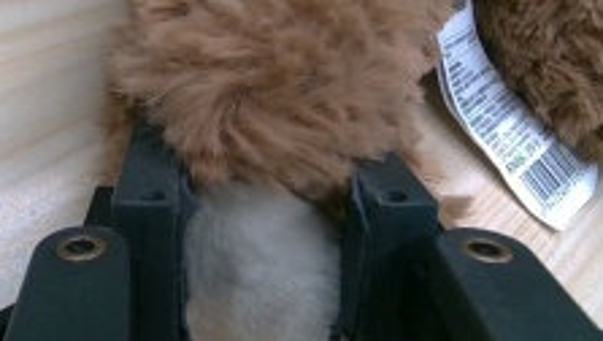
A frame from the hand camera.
Q1. Order the spot at pixel x=60, y=142 and the spot at pixel x=515, y=271 by distance to the camera: which is closest? Use a full sentence.
A1. Depth-wise, of the spot at pixel x=60, y=142 and the spot at pixel x=515, y=271, the nearer is the spot at pixel x=515, y=271.

Q2. Estimate depth: the spot at pixel x=223, y=60. Roughly is fine. Use a full sentence.
A2. In this image, the depth of the spot at pixel x=223, y=60 is roughly 84 mm.

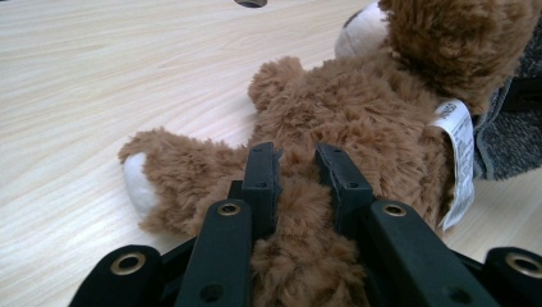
Q3. Order the spot at pixel x=136, y=14 and the spot at pixel x=86, y=221 by distance to the camera: which is closest? Use a full sentence.
A3. Depth-wise, of the spot at pixel x=136, y=14 and the spot at pixel x=86, y=221, the nearer is the spot at pixel x=86, y=221.

Q4. Estimate depth: the spot at pixel x=318, y=100. Roughly is fine. Use a full sentence.
A4. In this image, the depth of the spot at pixel x=318, y=100 is roughly 160 mm.

